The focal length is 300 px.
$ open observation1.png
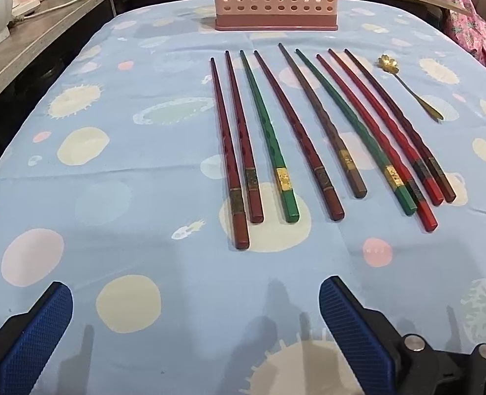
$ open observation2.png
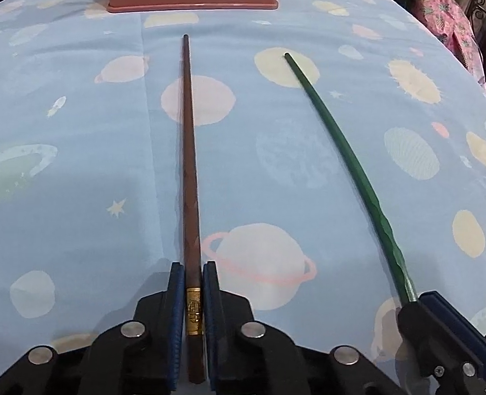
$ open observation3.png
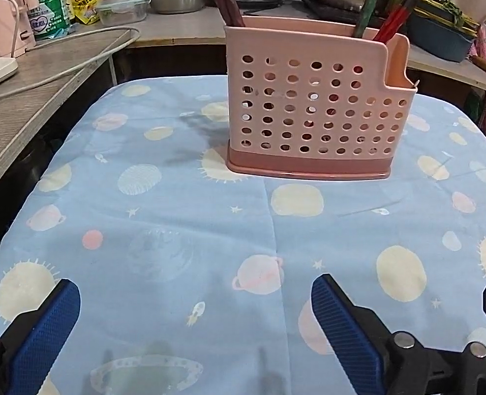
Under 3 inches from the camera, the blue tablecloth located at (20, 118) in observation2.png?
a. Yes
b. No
b. No

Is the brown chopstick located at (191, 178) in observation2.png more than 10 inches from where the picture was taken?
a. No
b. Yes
a. No

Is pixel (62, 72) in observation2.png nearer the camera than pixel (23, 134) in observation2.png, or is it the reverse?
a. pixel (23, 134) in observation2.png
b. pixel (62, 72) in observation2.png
a. pixel (23, 134) in observation2.png

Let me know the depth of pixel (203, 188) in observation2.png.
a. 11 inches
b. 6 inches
b. 6 inches

